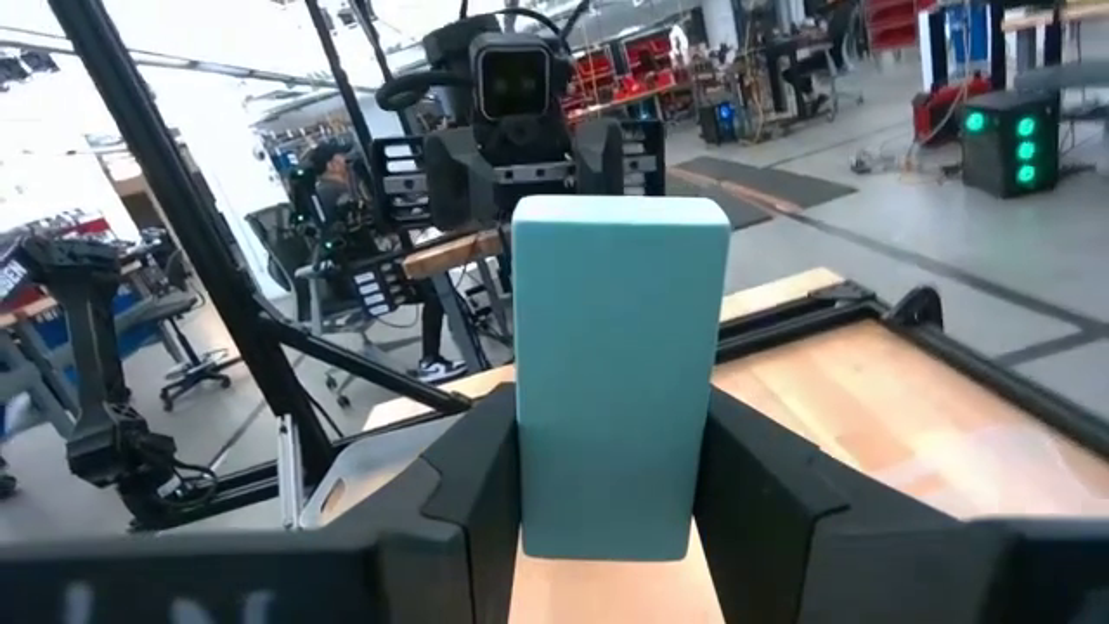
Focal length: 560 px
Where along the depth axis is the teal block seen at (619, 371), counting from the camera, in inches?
3.4in
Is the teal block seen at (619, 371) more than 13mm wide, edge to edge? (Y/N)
Y
